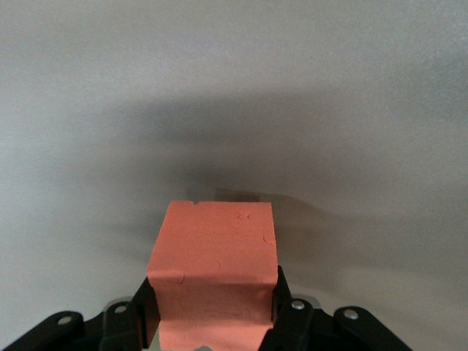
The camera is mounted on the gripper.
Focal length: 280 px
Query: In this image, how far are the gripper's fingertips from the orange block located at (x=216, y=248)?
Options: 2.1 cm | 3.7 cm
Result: 3.7 cm
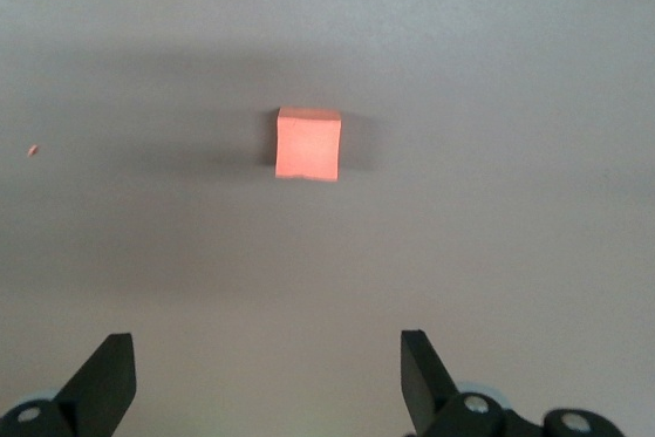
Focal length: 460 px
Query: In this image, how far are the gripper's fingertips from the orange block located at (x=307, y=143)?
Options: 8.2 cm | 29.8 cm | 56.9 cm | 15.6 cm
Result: 29.8 cm
